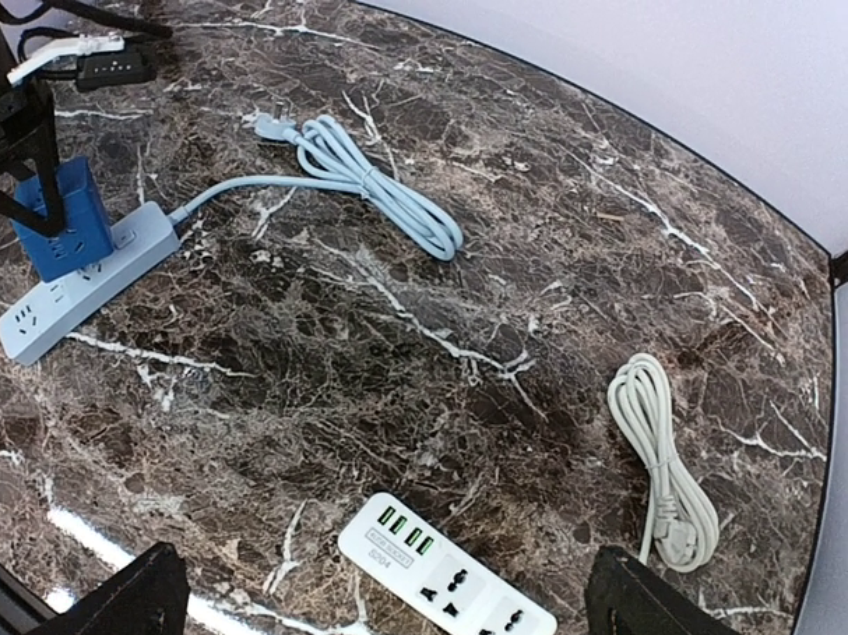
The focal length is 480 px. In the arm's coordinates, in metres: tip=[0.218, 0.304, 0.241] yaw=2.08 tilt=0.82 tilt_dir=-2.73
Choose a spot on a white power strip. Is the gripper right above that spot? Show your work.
White power strip: at (390, 543)
Going straight down, the gripper lands at: (356, 535)
Gap right in the image ≈ 0.021 m
Gap up in the image ≈ -0.005 m
Image right, in the arm's axes = (cos(yaw), sin(yaw)) = (cos(2.08), sin(2.08)) = (-0.487, 0.873)
Image up, in the arm's axes = (-sin(yaw), cos(yaw)) = (-0.873, -0.487)
Move = gap right × image right + gap up × image up = 0.021 × (-0.487, 0.873) + (-0.005) × (-0.873, -0.487) = (-0.006, 0.021) m
New position = tip + move = (0.218, 0.304) + (-0.006, 0.021) = (0.212, 0.325) m
Length of the move = √((-0.006)² + 0.021²) = 0.022 m
Lined up (within 0.02 m)? 0.022 ≥ 0.02, so no
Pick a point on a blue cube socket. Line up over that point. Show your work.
Blue cube socket: at (83, 244)
Going straight down, the gripper lands at: (356, 535)
Gap right in the image ≈ -0.196 m
Gap up in the image ≈ 0.175 m
Image right, in the arm's axes = (cos(yaw), sin(yaw)) = (cos(2.08), sin(2.08)) = (-0.487, 0.873)
Image up, in the arm's axes = (-sin(yaw), cos(yaw)) = (-0.873, -0.487)
Move = gap right × image right + gap up × image up = -0.196 × (-0.487, 0.873) + 0.175 × (-0.873, -0.487) = (-0.057, -0.256) m
New position = tip + move = (0.218, 0.304) + (-0.057, -0.256) = (0.161, 0.048) m
Length of the move = √((-0.057)² + (-0.256)²) = 0.262 m
Lined up to begin with (within 0.02 m)? 0.262 ≥ 0.02, so no
